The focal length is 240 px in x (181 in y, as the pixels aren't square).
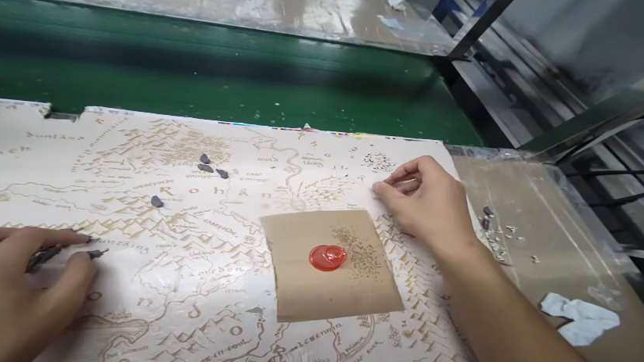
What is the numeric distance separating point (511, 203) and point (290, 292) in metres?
0.390

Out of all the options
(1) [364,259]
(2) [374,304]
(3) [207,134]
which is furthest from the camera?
(3) [207,134]

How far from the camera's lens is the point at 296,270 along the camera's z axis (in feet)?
0.815

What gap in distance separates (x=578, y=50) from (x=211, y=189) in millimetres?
828

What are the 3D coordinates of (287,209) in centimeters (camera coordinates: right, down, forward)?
(-4.5, 4.9, 30.1)

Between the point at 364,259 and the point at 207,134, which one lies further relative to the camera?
the point at 207,134

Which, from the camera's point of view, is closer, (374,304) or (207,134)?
(374,304)

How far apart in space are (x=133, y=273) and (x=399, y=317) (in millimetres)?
286

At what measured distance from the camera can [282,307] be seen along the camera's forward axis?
0.219 meters

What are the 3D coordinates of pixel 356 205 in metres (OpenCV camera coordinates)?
(0.044, 0.046, 0.335)

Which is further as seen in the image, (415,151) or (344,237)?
(415,151)

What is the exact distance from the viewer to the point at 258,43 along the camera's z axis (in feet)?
1.829

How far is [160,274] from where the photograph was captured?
8.26 inches

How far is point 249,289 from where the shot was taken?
0.225m

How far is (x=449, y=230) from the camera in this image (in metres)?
0.254

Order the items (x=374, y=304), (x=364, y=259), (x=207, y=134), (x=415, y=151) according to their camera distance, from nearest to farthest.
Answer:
(x=374, y=304)
(x=364, y=259)
(x=207, y=134)
(x=415, y=151)

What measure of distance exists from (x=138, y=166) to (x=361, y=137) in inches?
12.91

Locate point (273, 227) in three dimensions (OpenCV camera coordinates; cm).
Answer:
(-5.9, 7.4, 27.8)

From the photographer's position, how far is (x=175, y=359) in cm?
16.7

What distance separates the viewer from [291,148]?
1.214 feet

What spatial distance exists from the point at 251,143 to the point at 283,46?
375 millimetres

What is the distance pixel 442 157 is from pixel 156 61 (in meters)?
0.526

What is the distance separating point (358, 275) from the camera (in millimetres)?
263
